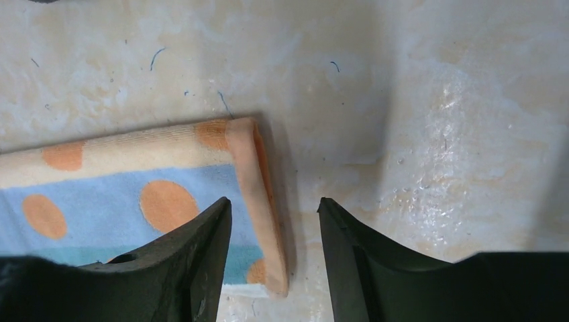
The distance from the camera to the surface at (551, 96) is 4.9 inches.
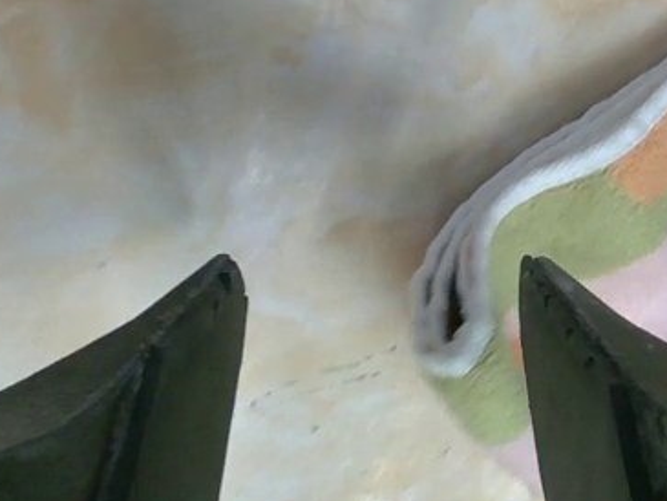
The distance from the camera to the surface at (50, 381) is 3.6 inches.
